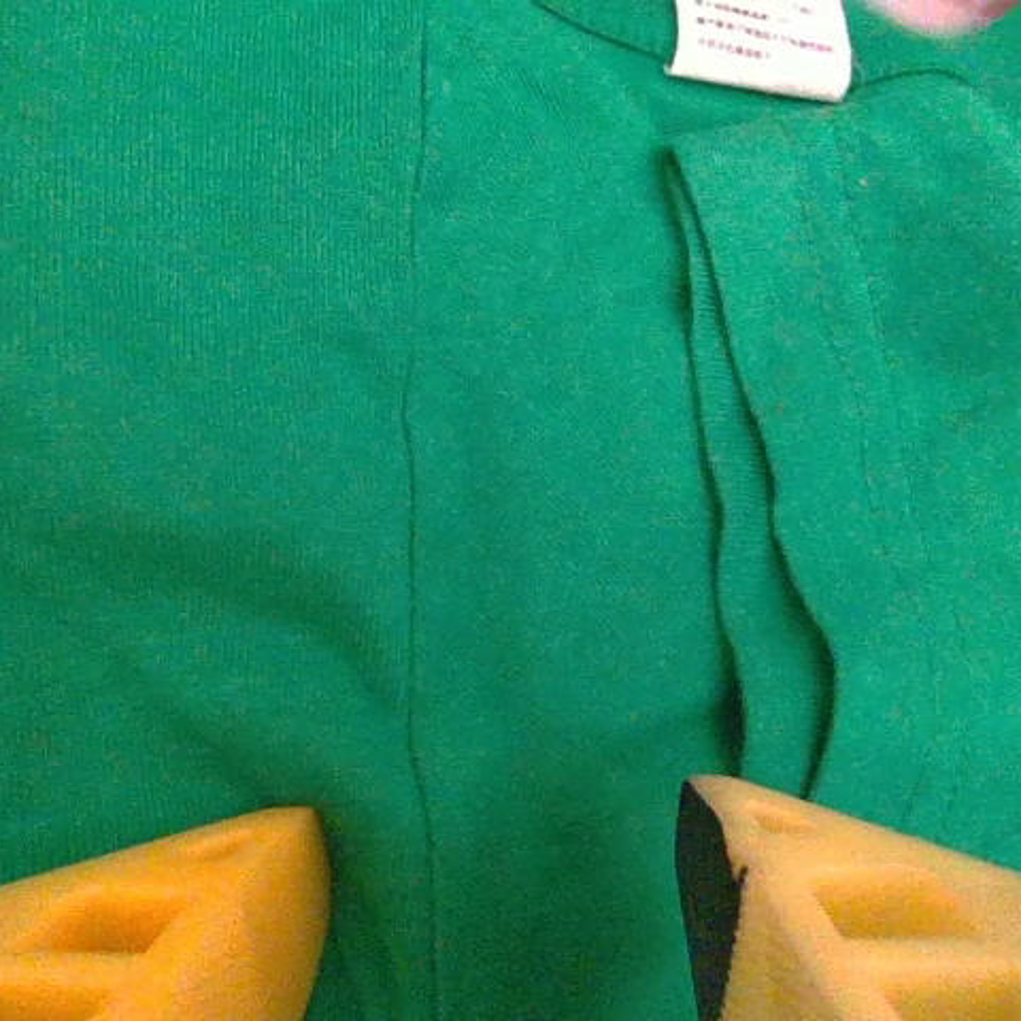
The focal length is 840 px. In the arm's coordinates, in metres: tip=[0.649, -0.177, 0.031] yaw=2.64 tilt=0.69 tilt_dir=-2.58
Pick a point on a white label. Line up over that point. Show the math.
White label: pixel (783, 47)
Where the gripper would land: (480, 814)
Error right in the image ~ 0.047 m
Error up in the image ~ 0.106 m
Image right, in the arm's axes = (cos(yaw), sin(yaw)) = (cos(2.64), sin(2.64)) = (-0.877, 0.481)
Image up, in the arm's axes = (-sin(yaw), cos(yaw)) = (-0.481, -0.877)
Move = error right * image right + error up * image up = 0.047 * (-0.877, 0.481) + 0.106 * (-0.481, -0.877) = (-0.092, -0.070) m
Target = tip + move = (0.649, -0.177) + (-0.092, -0.070) = (0.557, -0.247) m
Length of the move = sqrt((-0.092)**2 + (-0.070)**2) = 0.116 m
Lined up already (within 0.02 m)? 0.116 >= 0.02, so no
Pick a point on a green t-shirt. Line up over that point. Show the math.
Green t-shirt: pixel (434, 424)
Where the gripper would land: (480, 814)
Error right in the image ~ -0.007 m
Error up in the image ~ 0.045 m
Image right, in the arm's axes = (cos(yaw), sin(yaw)) = (cos(2.64), sin(2.64)) = (-0.877, 0.481)
Image up, in the arm's axes = (-sin(yaw), cos(yaw)) = (-0.481, -0.877)
Move = error right * image right + error up * image up = -0.007 * (-0.877, 0.481) + 0.045 * (-0.481, -0.877) = (-0.016, -0.043) m
Target = tip + move = (0.649, -0.177) + (-0.016, -0.043) = (0.633, -0.220) m
Length of the move = sqrt((-0.016)**2 + (-0.043)**2) = 0.046 m
Lined up already (within 0.02 m)? 0.046 >= 0.02, so no
